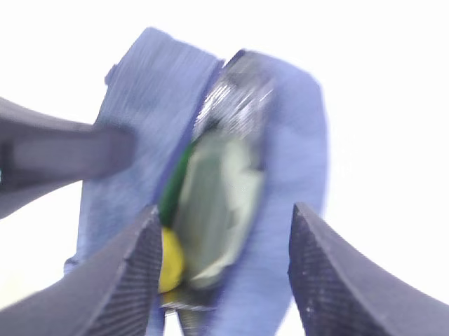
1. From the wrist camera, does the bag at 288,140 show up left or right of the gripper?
right
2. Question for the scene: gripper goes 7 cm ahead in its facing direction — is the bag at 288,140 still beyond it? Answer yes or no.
no
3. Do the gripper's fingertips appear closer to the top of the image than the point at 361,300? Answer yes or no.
yes
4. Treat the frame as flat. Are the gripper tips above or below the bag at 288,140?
below
